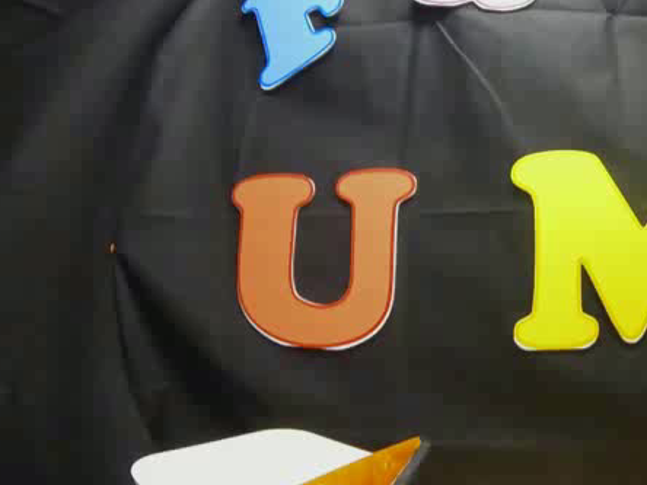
Prompt: please estimate depth for the spot at pixel [421, 200]
Roughly is fine.
Response: About 22 inches.

Prompt: Estimate depth: the spot at pixel [526, 156]. Roughly is fine.
Response: About 19 inches.

Prompt: what depth is the spot at pixel [235, 10] at
Roughly is fine.
Response: About 29 inches.

